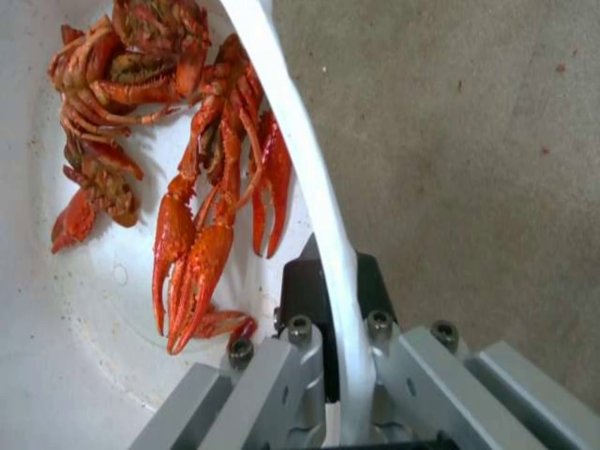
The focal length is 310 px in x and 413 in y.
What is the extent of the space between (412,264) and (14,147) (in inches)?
27.08

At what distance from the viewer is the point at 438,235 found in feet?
2.24

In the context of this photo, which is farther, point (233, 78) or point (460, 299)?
point (460, 299)

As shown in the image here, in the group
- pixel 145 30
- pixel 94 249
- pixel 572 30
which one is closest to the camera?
pixel 145 30

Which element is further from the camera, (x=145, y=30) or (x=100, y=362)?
(x=100, y=362)

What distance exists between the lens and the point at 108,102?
145 millimetres

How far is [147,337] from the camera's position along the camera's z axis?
0.618ft

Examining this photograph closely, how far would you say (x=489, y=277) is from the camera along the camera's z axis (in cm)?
67.1

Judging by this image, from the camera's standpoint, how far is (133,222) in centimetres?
16.9

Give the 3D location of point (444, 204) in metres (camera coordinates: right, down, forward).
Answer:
(0.310, -0.036, 0.669)

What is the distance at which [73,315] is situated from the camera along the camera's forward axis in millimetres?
191

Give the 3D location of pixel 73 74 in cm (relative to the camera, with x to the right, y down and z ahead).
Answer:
(-10.6, -5.3, 13.9)

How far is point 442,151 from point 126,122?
640 millimetres

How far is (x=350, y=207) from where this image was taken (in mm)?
722

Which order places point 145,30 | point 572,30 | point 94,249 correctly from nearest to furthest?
point 145,30 < point 94,249 < point 572,30

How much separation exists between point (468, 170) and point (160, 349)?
0.65 meters

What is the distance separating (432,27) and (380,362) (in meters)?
0.67

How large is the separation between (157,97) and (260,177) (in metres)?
0.06

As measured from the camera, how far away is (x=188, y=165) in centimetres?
15.0

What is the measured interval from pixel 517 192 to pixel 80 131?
2.414 feet

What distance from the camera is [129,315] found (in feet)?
0.62

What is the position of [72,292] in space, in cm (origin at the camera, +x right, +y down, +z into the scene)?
(-14.5, 3.1, 19.0)

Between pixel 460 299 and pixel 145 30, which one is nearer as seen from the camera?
pixel 145 30
